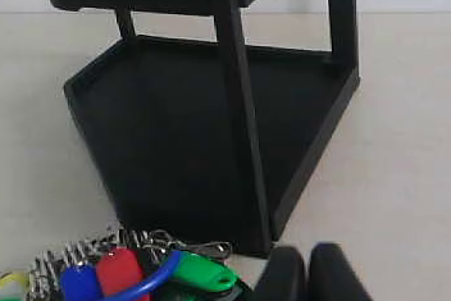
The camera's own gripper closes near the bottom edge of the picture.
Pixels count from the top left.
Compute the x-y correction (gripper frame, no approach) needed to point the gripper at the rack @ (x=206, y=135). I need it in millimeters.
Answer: 72 millimeters left, then 102 millimeters down
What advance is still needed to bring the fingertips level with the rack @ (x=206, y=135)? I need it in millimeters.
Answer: about 338 millimeters
